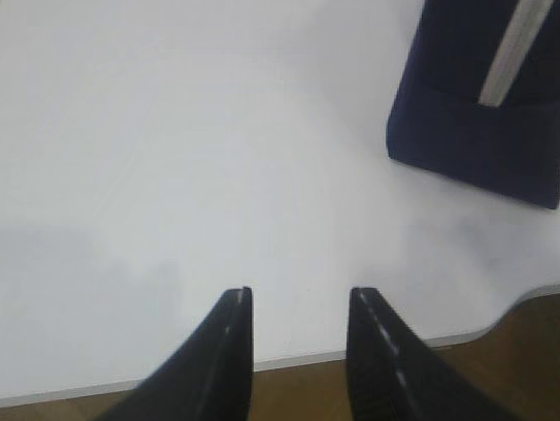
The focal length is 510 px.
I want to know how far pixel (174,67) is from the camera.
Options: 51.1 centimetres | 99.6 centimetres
51.1 centimetres
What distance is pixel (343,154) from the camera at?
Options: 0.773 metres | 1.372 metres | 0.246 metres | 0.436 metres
0.436 metres
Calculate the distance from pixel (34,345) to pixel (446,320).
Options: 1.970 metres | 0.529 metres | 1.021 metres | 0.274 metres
0.274 metres
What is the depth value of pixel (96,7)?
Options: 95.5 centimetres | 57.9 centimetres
57.9 centimetres
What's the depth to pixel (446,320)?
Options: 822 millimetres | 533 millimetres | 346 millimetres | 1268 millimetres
346 millimetres
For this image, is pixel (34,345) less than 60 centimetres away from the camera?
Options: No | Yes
Yes
